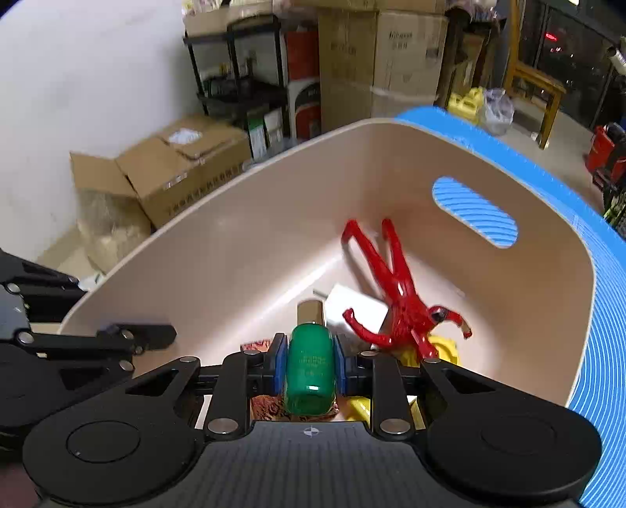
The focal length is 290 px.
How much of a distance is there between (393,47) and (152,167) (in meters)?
0.816

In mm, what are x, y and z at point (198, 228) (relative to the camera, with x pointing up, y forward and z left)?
(27, 158, 65)

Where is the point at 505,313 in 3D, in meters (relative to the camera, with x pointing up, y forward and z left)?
(-0.033, 0.212, -0.168)

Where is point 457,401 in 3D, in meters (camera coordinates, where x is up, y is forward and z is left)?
(-0.032, 0.062, -0.037)

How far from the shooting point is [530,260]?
0.585ft

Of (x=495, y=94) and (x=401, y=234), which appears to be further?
(x=495, y=94)

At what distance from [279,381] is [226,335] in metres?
0.143

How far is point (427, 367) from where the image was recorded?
85mm

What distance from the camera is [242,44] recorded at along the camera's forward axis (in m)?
0.825

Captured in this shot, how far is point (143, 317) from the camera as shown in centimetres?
15.7

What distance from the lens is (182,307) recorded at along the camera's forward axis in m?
0.181

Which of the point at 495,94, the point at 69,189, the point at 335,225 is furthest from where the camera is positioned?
the point at 495,94

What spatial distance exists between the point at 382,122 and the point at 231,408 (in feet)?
0.712

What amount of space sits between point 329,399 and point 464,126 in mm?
532

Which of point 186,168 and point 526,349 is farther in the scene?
point 186,168

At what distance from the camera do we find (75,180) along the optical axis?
60.8 centimetres

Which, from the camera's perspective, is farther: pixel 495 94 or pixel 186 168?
pixel 495 94

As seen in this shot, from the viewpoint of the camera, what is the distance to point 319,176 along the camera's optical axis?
0.204 meters

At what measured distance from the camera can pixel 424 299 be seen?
0.811 ft

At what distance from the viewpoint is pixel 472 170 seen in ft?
0.606

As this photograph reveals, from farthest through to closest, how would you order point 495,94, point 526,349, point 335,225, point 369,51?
point 495,94 > point 369,51 > point 335,225 > point 526,349

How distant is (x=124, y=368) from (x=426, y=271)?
0.252 meters

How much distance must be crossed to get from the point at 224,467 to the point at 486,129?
1743 mm
